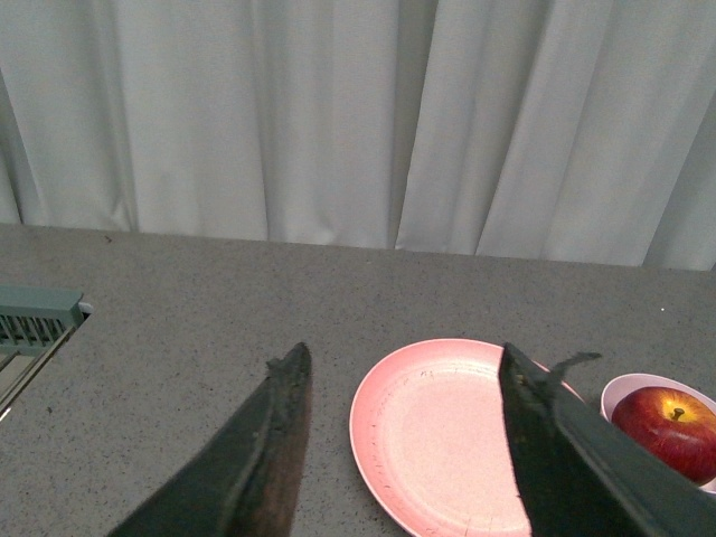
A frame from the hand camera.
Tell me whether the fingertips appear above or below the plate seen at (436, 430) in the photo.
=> above
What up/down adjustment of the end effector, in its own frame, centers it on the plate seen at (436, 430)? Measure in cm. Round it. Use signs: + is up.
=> -26
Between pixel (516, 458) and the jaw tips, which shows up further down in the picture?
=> pixel (516, 458)
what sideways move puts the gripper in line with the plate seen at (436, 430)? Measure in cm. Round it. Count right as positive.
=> +6
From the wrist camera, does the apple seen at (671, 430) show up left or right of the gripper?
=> right
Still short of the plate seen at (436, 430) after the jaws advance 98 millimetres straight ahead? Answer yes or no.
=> yes
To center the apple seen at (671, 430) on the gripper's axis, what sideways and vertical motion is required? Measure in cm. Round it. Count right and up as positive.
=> +24, -22
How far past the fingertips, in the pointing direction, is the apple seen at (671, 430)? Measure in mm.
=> 166
